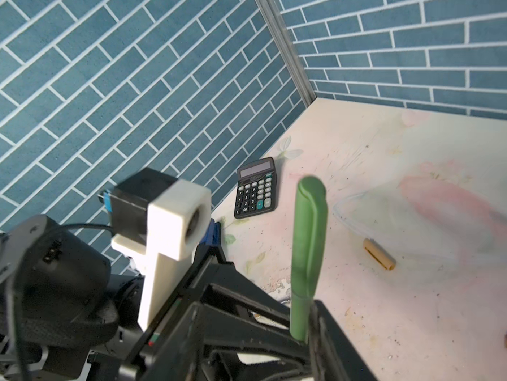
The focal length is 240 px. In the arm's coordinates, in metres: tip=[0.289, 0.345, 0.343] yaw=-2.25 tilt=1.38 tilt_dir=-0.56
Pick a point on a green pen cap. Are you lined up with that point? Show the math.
Green pen cap: at (308, 232)
Going straight down, the gripper lands: below the picture
Gap right in the picture ≈ 0.032 m
Gap up in the picture ≈ 0.018 m
Picture right, in the arm's axes = (cos(yaw), sin(yaw)) = (cos(-2.25), sin(-2.25)) = (-0.628, -0.778)
Picture up, in the arm's axes = (-sin(yaw), cos(yaw)) = (0.778, -0.628)
Move = gap right × picture right + gap up × picture up = 0.032 × (-0.628, -0.778) + 0.018 × (0.778, -0.628) = (-0.006, -0.036) m
Target = tip + move = (0.289, 0.345) + (-0.006, -0.036) = (0.283, 0.309) m
Distance to move = √((-0.006)² + (-0.036)²) = 0.036 m
Lined up (within 0.02 m)? 0.036 ≥ 0.02, so no
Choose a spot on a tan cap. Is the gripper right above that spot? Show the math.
Tan cap: at (379, 254)
Going straight down, the gripper lands: below the picture
Gap right in the picture ≈ 0.056 m
Gap up in the picture ≈ 0.183 m
Picture right, in the arm's axes = (cos(yaw), sin(yaw)) = (cos(-2.25), sin(-2.25)) = (-0.628, -0.778)
Picture up, in the arm's axes = (-sin(yaw), cos(yaw)) = (0.778, -0.628)
Move = gap right × picture right + gap up × picture up = 0.056 × (-0.628, -0.778) + 0.183 × (0.778, -0.628) = (0.107, -0.158) m
Target = tip + move = (0.289, 0.345) + (0.107, -0.158) = (0.396, 0.187) m
Distance to move = √(0.107² + (-0.158)²) = 0.191 m
Lined up (within 0.02 m)? 0.191 ≥ 0.02, so no
